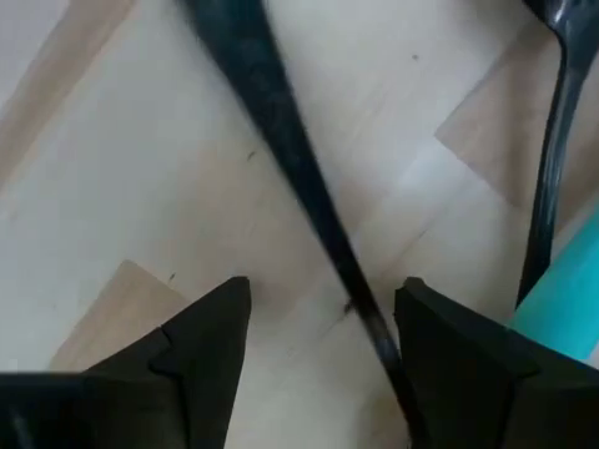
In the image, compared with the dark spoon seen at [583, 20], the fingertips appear lower.
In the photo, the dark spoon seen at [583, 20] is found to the right of the gripper.
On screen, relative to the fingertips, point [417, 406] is lower.
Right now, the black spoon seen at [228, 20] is 2.8 inches from the gripper tips.
